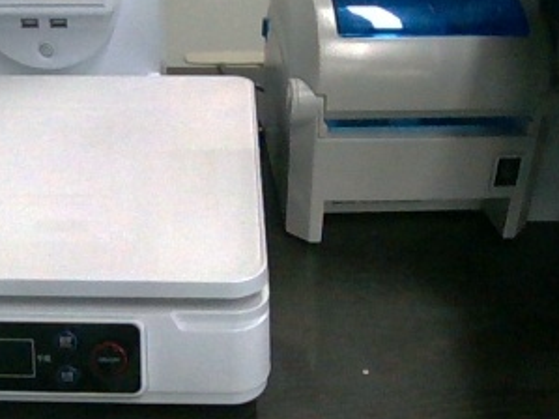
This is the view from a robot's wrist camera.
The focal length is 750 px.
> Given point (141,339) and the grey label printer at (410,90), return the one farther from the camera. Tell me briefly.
Probably the grey label printer at (410,90).
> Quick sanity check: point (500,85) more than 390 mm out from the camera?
yes
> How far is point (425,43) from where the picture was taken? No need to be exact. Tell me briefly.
494 mm.
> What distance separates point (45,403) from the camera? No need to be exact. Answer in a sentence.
It's about 386 mm away.
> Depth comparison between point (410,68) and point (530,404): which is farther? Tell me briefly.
Probably point (410,68).
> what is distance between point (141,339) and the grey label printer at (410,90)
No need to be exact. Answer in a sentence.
I'd say 249 mm.
